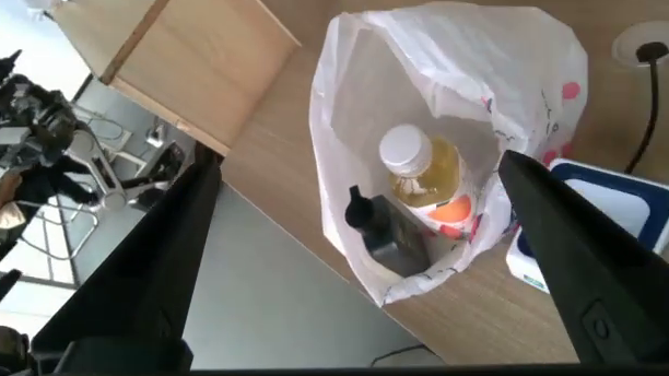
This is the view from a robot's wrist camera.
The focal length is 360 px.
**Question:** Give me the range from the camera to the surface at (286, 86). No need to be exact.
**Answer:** 75 centimetres or so.

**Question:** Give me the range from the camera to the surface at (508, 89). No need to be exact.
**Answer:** 33 centimetres or so.

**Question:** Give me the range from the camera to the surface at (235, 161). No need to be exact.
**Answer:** 73 centimetres or so.

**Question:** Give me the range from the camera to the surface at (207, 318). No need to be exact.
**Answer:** 163 centimetres or so.

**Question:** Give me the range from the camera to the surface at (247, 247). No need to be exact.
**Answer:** 169 centimetres or so.

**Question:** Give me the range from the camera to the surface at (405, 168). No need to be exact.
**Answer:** 29 centimetres or so.

